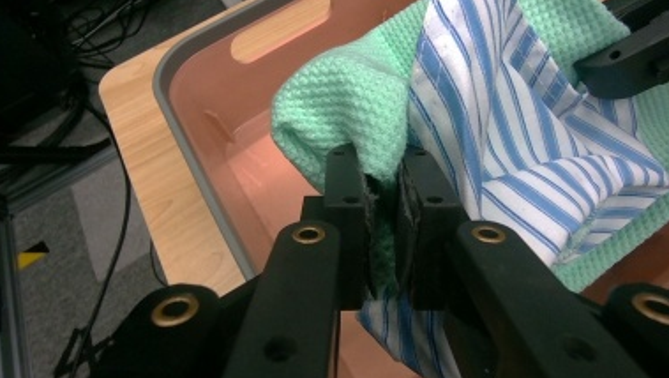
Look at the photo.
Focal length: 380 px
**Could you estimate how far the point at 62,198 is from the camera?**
1233 mm

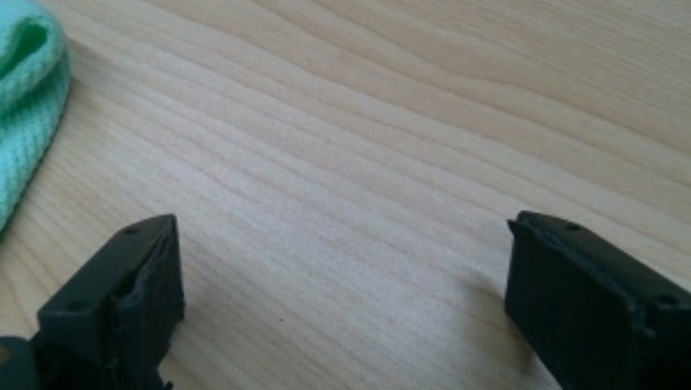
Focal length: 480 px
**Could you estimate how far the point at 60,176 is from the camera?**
117 mm

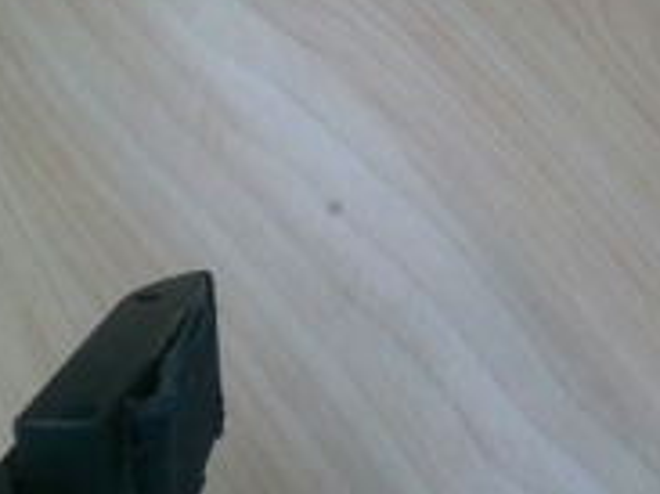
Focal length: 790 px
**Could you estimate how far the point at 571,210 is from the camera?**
210 mm

